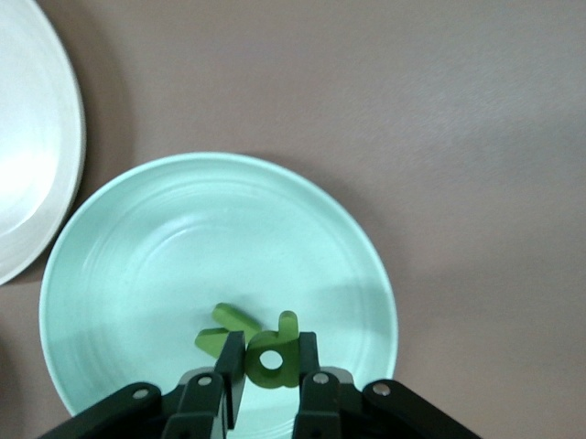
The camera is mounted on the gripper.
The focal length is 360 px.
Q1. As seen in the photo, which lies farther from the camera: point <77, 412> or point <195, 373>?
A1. Point <77, 412>

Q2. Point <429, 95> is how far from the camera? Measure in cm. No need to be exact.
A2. 19 cm

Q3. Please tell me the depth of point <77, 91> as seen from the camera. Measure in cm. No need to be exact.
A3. 19 cm

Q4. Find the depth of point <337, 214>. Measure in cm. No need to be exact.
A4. 18 cm

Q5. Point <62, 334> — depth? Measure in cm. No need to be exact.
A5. 21 cm

